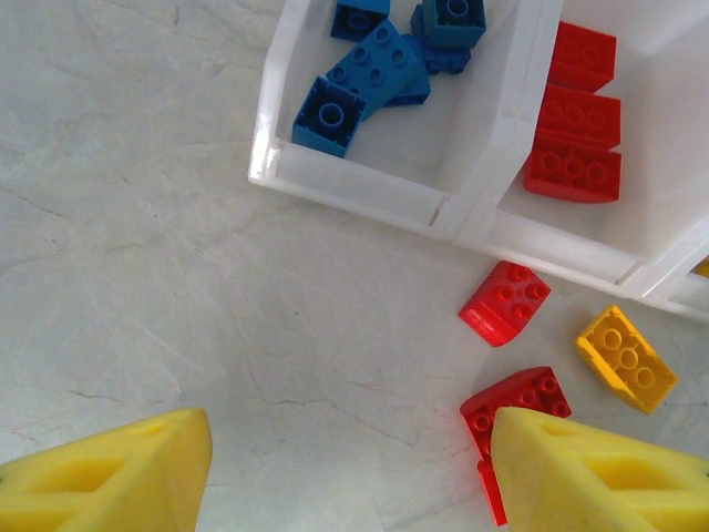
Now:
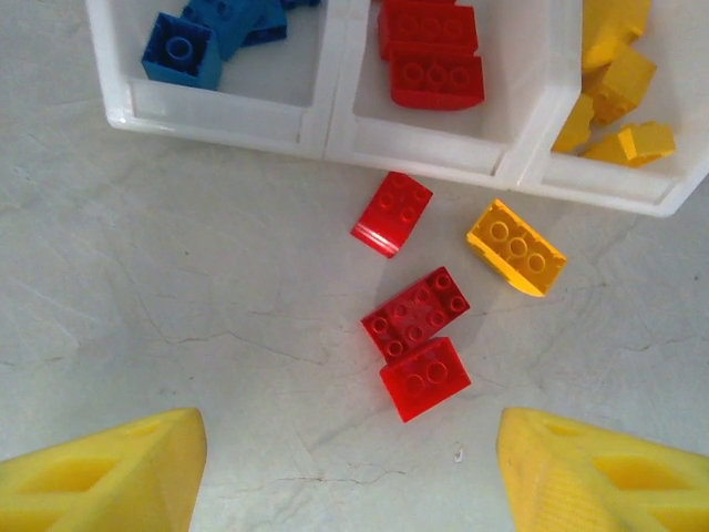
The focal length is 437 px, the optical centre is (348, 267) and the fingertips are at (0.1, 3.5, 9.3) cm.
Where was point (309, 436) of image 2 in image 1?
[389, 516]
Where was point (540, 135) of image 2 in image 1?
[683, 256]
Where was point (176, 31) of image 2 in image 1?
[330, 96]
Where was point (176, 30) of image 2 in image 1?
[330, 95]
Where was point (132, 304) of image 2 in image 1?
[237, 357]
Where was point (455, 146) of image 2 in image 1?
[587, 251]
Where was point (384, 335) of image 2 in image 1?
[485, 432]
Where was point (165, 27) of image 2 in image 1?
[320, 91]
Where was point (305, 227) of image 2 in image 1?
[414, 303]
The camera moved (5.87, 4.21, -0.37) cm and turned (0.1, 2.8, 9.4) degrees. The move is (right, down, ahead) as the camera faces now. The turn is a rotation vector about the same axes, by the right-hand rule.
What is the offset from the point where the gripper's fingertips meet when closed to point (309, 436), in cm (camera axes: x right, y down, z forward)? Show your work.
In image 1: (389, 516)
Lens distortion: small
Corrected for the turn = (389, 516) rotated by (-0.1, -2.8, -9.4) degrees = (408, 507)
Disparity in x = 408 - 309 = 99 px
Pixels from centre = 408 - 348 = 60 px
Depth = (focal length · move right - pixels from centre · move ahead) / disparity = (437 · 5.87 - 60 · (-0.37)) / 99 = (2565.19 - (-22.2)) / 99 = 2587.39 / 99 = 26.1 cm
Right of the camera = (x - centre x) · depth / focal length = (309 - 348) · 26.1 / 437 = -2.3 cm
Down from the camera = (y - centre y) · depth / focal length = (436 - 267) · 26.1 / 437 = 10.1 cm
From the fingertips = (right, down, depth) - fingertips = (-2.3, 10.1, 26.1) - (0.1, 3.5, 9.3) = (-2.4, 6.6, 16.8) cm
Would the fingertips close on that exact spot? no
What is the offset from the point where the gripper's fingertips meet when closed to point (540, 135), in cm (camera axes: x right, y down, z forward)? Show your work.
In image 1: (683, 256)
Lens distortion: small
Corrected for the turn = (683, 256) rotated by (-0.1, -2.8, -9.4) degrees = (644, 206)
Disparity in x = 644 - 540 = 104 px
Pixels from centre = 644 - 348 = 296 px
Depth = (focal length · move right - pixels from centre · move ahead) / disparity = (437 · 5.87 - 296 · (-0.37)) / 104 = (2565.19 - (-109.52)) / 104 = 2674.71 / 104 = 25.7 cm
Right of the camera ≈ 11.5 cm
Down from the camera ≈ -7.9 cm
From the fingertips = (right, down, depth) - fingertips = (11.5, -7.9, 25.7) - (0.1, 3.5, 9.3) = (11.4, -11.4, 16.4) cm
Would the fingertips close on that exact spot? no
